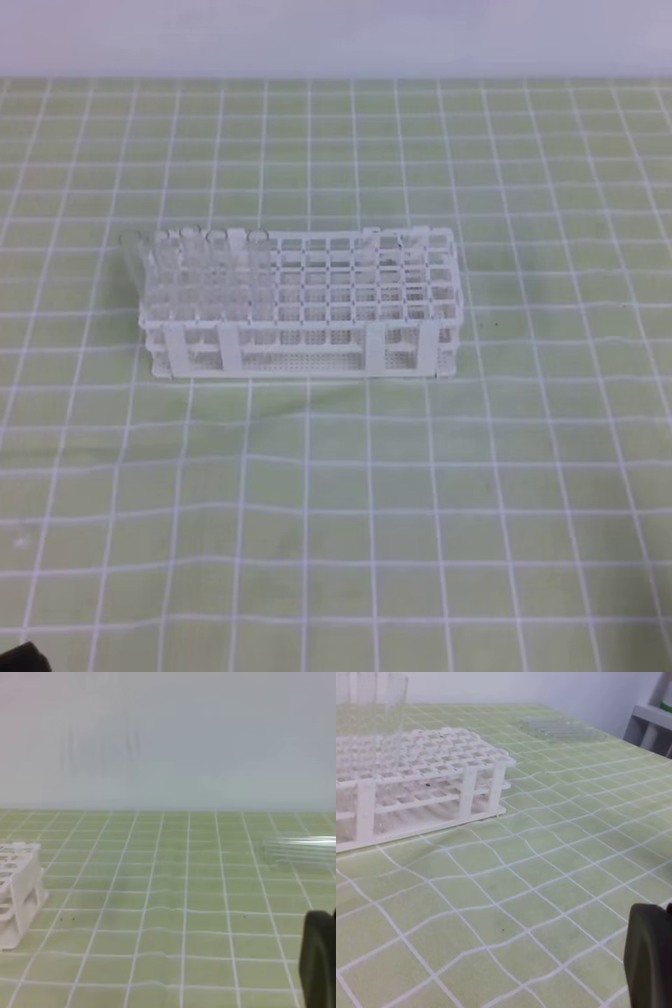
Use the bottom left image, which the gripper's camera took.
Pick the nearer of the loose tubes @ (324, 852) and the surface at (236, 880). the surface at (236, 880)
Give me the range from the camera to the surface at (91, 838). 66.7 centimetres
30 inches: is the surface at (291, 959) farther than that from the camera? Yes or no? no
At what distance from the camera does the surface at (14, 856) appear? 45.7 centimetres
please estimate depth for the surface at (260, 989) 35.8 centimetres
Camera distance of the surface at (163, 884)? 52.7 centimetres
